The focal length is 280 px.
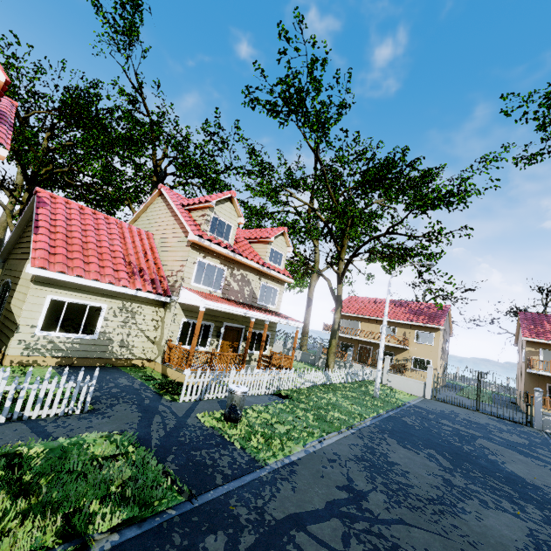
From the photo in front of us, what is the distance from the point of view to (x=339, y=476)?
6723 millimetres

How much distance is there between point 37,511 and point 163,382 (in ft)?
24.3

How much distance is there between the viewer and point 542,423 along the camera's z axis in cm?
1810

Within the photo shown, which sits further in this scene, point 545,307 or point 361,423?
point 545,307

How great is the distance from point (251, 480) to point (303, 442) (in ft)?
9.57

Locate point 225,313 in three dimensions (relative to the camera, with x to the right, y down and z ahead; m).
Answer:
(-2.73, 2.05, 15.29)

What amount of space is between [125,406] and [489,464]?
12090mm

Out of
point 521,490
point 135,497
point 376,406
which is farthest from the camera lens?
point 376,406

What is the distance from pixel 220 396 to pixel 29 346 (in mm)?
6788

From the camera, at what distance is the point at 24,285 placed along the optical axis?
10.0 meters

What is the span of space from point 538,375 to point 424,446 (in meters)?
24.8

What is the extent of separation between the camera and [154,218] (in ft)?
53.1

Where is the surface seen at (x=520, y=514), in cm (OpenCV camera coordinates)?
(574, 562, 660)

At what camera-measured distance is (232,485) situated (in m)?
5.54

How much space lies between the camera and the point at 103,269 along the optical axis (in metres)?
11.2

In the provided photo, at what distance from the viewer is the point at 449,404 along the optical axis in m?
20.9

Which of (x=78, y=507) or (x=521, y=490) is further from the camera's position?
(x=521, y=490)

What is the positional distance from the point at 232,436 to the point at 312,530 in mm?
3423

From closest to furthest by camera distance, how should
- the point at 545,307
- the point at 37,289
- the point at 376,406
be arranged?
1. the point at 37,289
2. the point at 376,406
3. the point at 545,307

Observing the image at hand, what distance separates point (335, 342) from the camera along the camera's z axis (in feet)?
78.6

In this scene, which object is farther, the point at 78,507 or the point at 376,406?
the point at 376,406

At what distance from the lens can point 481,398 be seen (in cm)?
2956

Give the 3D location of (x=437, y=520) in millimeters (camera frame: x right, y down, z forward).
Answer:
(3277, 4960, 5703)
